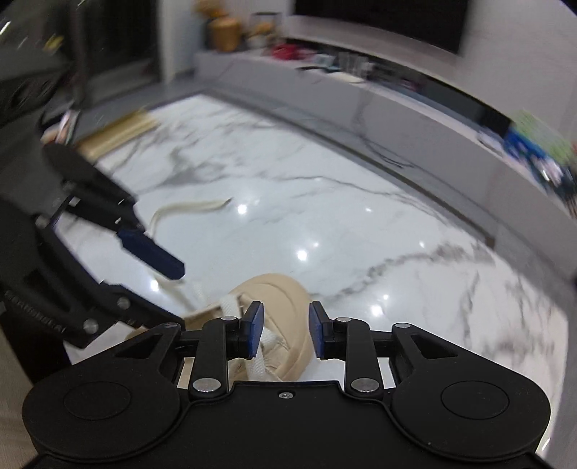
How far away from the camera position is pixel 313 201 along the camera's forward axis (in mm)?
432

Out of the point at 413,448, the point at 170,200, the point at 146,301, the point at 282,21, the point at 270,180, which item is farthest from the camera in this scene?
the point at 282,21

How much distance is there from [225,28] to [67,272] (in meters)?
2.492

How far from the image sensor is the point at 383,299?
0.319 metres

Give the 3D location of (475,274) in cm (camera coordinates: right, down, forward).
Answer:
(30.4, 5.2, 35.7)

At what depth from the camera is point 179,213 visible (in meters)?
0.392

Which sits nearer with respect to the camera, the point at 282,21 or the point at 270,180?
the point at 270,180

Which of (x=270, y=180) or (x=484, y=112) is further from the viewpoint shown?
(x=484, y=112)

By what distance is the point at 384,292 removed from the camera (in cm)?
32.7

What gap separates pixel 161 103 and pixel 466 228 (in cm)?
232.2

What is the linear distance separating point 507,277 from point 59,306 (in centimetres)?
56.1

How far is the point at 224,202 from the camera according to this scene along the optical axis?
0.415 m

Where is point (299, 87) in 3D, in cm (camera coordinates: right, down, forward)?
(8.5, -105.5, 162.7)

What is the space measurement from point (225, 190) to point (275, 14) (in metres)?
2.100

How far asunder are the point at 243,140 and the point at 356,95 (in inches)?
46.25

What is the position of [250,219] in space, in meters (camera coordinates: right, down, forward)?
(-0.052, -0.035, 0.394)

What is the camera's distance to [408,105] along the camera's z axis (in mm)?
1244

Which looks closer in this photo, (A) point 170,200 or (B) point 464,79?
(A) point 170,200

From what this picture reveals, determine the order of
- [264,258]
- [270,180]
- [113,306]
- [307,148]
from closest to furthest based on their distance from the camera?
[113,306] < [264,258] < [270,180] < [307,148]

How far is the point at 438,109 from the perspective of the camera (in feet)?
4.335

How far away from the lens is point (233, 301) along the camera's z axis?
0.691ft

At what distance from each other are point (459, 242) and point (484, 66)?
1357 mm

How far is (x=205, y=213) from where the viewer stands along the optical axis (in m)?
0.396
